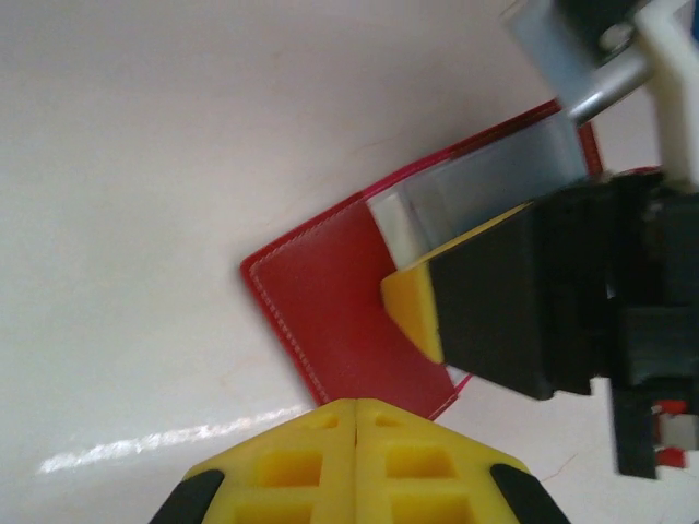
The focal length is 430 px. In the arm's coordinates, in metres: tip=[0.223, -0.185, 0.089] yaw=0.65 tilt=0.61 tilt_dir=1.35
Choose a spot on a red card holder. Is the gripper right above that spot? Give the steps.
Red card holder: pixel (314, 281)
Where the gripper would land: (262, 345)
Error right in the image ≈ 0.021 m
Error up in the image ≈ 0.023 m
Image right, in the arm's axes = (cos(yaw), sin(yaw)) = (cos(0.65), sin(0.65)) = (0.796, 0.605)
Image up, in the arm's axes = (-sin(yaw), cos(yaw)) = (-0.605, 0.796)
Move = error right * image right + error up * image up = 0.021 * (0.796, 0.605) + 0.023 * (-0.605, 0.796) = (0.003, 0.031) m
New position = tip + move = (0.223, -0.185) + (0.003, 0.031) = (0.226, -0.154) m
Distance to move = sqrt(0.003^2 + 0.031^2) = 0.031 m
Lined up (within 0.02 m)? 0.031 >= 0.02, so no
